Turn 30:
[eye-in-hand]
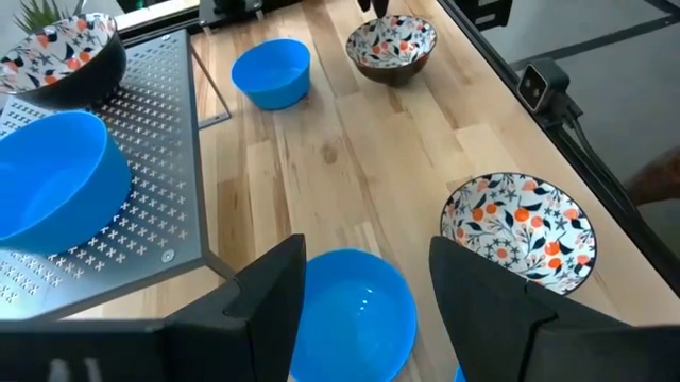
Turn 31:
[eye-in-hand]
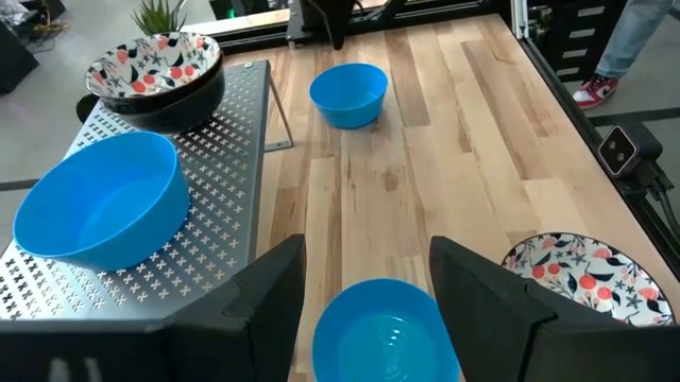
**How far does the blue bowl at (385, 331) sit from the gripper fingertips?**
Distance from the fingertips to the blue bowl at (385, 331): 24.7 cm.

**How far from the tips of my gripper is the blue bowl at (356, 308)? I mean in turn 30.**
The blue bowl at (356, 308) is located 23.8 cm from the end effector's fingertips.

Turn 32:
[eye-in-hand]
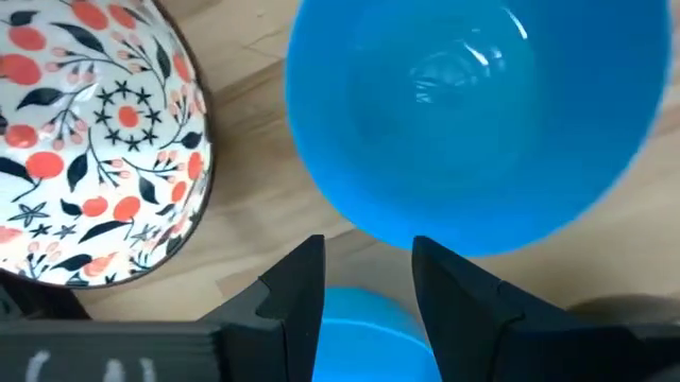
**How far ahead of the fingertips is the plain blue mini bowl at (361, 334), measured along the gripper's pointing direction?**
Projected onto the approach axis, the distance from the fingertips to the plain blue mini bowl at (361, 334) comes to 5.7 cm.

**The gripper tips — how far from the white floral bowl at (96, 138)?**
The straight-line distance between the gripper tips and the white floral bowl at (96, 138) is 14.3 cm.

